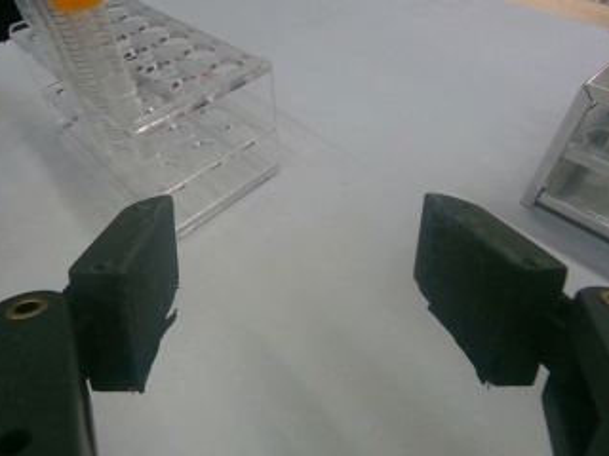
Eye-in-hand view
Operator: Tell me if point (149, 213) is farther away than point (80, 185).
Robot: No
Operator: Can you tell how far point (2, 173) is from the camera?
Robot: 25.9 cm
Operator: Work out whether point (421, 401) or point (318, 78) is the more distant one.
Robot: Point (318, 78)
